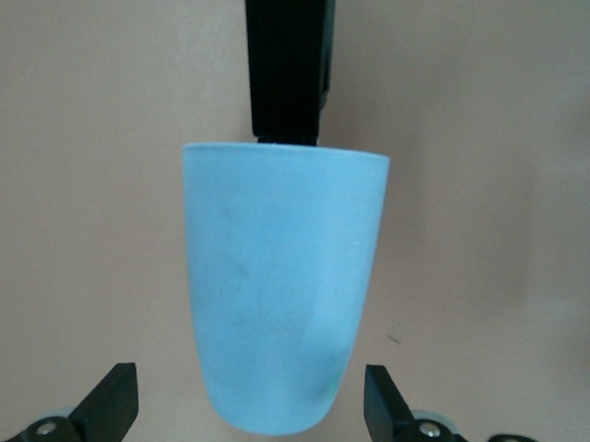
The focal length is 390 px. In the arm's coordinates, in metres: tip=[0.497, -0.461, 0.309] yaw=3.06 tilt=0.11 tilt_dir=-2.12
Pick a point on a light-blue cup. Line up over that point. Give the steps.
Light-blue cup: pixel (284, 218)
Where the gripper would land: (250, 388)
Error right in the picture ≈ 0.013 m
Error up in the picture ≈ 0.070 m
Picture right, in the arm's axes = (cos(yaw), sin(yaw)) = (cos(3.06), sin(3.06)) = (-0.997, 0.082)
Picture up, in the arm's axes = (-sin(yaw), cos(yaw)) = (-0.082, -0.997)
Move = error right * picture right + error up * picture up = 0.013 * (-0.997, 0.082) + 0.070 * (-0.082, -0.997) = (-0.019, -0.069) m
Target = tip + move = (0.497, -0.461) + (-0.019, -0.069) = (0.478, -0.530) m
Distance to move = sqrt((-0.019)^2 + (-0.069)^2) = 0.072 m
Lined up before moving (within 0.02 m)? 0.072 >= 0.02, so no
